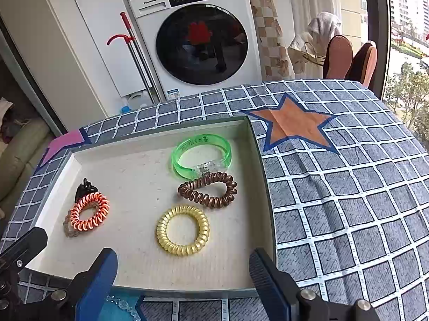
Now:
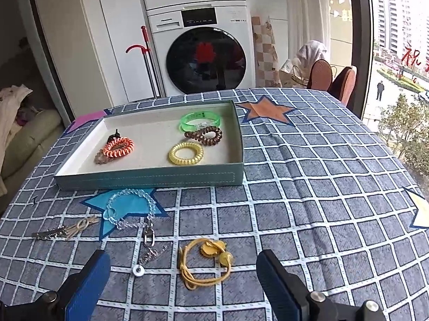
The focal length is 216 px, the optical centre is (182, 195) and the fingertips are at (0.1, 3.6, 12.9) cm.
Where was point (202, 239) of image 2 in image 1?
out of view
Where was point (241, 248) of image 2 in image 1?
out of view
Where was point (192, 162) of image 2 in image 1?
[192, 251]
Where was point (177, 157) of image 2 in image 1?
[169, 241]
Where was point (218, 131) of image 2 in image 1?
[230, 181]
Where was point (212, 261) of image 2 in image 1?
out of view
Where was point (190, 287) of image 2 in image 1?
out of view
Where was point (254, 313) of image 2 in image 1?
out of view
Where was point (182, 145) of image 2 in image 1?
[177, 210]
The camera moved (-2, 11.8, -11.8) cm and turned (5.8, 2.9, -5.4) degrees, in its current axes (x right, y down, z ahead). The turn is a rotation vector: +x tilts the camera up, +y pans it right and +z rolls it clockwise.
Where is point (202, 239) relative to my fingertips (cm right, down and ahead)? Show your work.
In image 1: out of view, so can't triangulate
Depth by eye ≈ 21.2 cm
Right of the camera ≈ 2.1 cm
Down from the camera ≈ 4.4 cm
Offset = (right, down, depth) − fingertips = (2.1, 4.4, 21.2) − (0.1, 3.6, 12.9) = (2.0, 0.8, 8.3) cm
Between the fingers? no
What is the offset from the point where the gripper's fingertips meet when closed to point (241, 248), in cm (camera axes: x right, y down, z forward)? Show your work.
In image 1: out of view, so can't triangulate
Depth by eye ≈ 20.8 cm
Right of the camera ≈ 5.9 cm
Down from the camera ≈ 5.3 cm
Offset = (right, down, depth) − fingertips = (5.9, 5.3, 20.8) − (0.1, 3.6, 12.9) = (5.8, 1.7, 7.9) cm
Between the fingers? no
